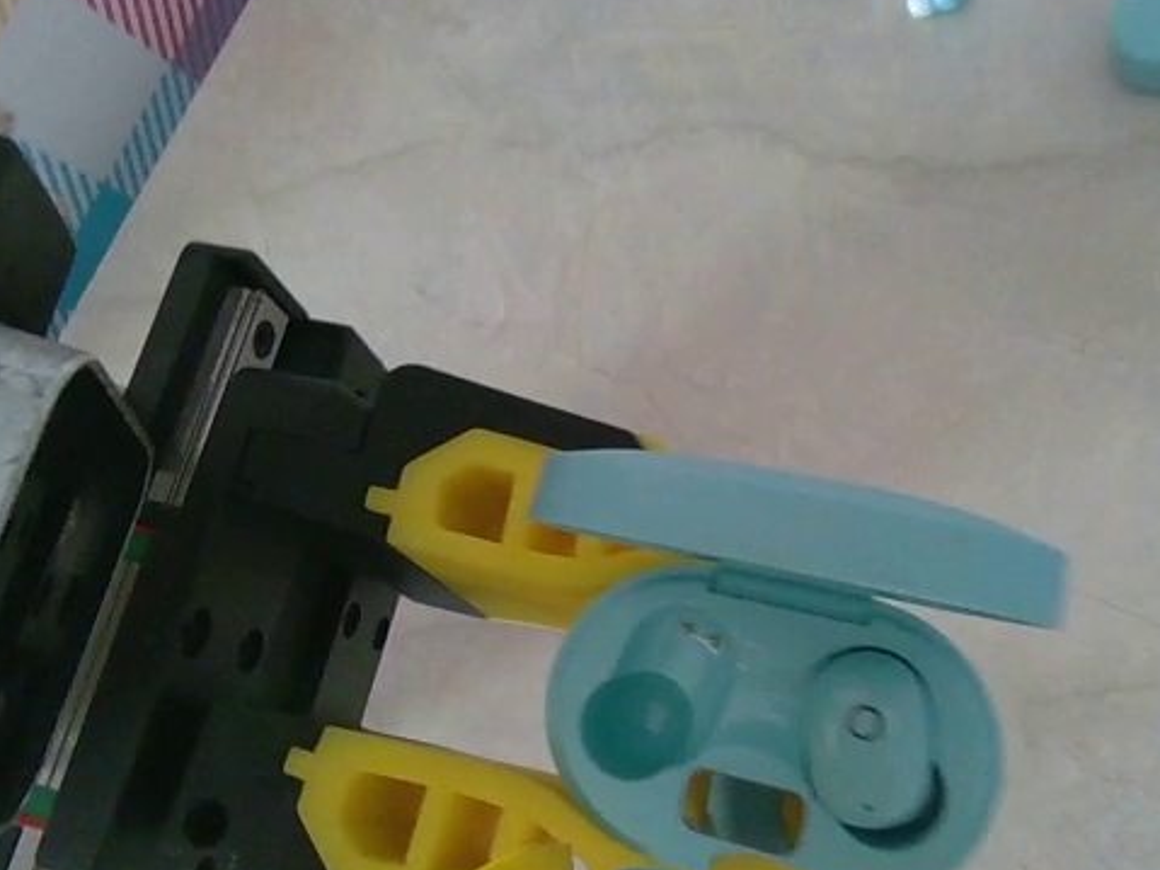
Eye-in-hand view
the lid located at (x=851, y=536) major axis length	5 cm
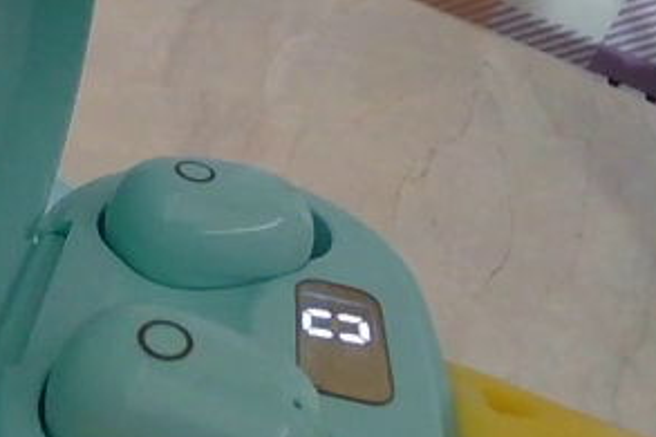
the seated earbud located at (x=195, y=222) major axis length	2 cm
